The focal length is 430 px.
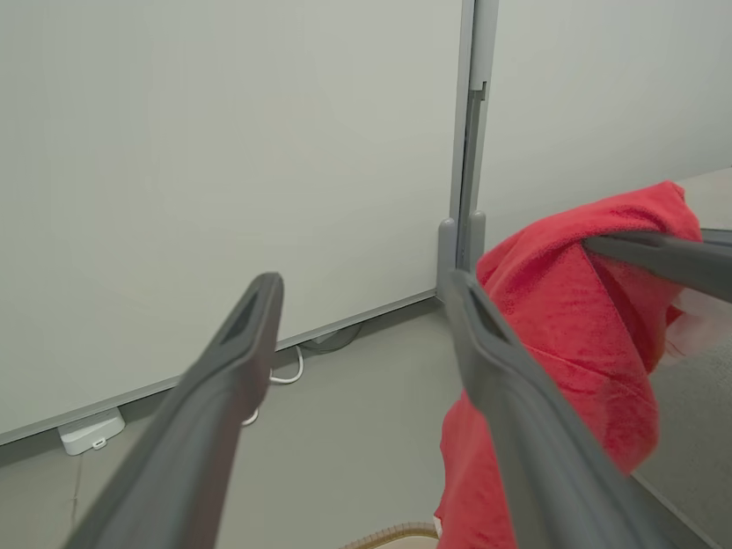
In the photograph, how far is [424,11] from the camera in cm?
65.6

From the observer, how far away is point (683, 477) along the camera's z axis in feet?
1.432

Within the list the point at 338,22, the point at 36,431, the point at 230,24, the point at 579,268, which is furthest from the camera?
the point at 36,431

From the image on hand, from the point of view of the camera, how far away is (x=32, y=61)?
0.473 m

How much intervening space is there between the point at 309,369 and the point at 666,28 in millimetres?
1082

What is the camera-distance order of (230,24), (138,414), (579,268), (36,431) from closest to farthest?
(579,268)
(230,24)
(36,431)
(138,414)

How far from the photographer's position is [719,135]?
1176 mm

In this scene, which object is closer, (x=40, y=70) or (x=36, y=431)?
(x=40, y=70)

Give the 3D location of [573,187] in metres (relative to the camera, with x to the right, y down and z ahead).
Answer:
(0.499, -0.209, 1.004)

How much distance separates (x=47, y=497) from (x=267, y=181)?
579 mm

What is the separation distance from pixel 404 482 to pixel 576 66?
0.847m

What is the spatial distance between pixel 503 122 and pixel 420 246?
29.6cm

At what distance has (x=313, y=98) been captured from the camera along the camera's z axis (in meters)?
0.639

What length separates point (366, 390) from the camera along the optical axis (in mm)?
805

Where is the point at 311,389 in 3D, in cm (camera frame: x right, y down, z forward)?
(-10.1, 21.5, 81.5)

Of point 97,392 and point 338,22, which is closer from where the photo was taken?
point 338,22

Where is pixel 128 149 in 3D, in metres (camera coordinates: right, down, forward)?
(-0.315, -0.166, 0.559)

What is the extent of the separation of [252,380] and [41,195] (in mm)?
613

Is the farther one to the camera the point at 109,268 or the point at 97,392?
the point at 97,392

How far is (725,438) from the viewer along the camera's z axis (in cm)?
38.8

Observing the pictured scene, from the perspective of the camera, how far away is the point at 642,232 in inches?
6.15

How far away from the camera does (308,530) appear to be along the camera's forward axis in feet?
1.941

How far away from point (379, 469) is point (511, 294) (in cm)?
56.3
